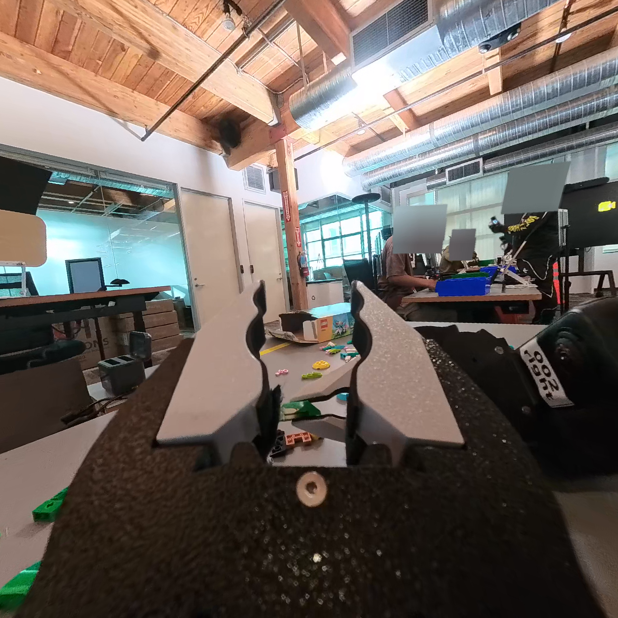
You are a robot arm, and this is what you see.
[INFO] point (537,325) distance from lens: 1.9ft
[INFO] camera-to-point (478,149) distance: 14.6ft
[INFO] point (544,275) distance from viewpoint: 7.8ft
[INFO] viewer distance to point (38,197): 3.8ft
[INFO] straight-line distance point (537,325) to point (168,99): 15.8ft
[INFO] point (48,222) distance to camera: 9.3ft
